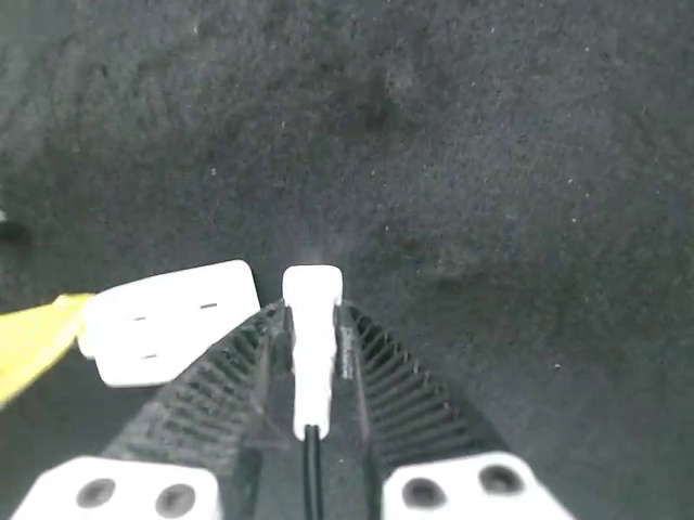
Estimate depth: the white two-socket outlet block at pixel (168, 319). 15.5 cm
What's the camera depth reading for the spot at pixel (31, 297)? 16.0 cm
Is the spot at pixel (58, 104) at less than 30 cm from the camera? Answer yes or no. yes
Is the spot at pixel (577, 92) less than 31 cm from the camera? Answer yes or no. yes
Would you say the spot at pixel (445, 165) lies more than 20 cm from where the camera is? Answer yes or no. no
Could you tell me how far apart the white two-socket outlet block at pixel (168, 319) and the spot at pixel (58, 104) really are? 7.4 cm
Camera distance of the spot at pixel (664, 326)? 16.0 cm
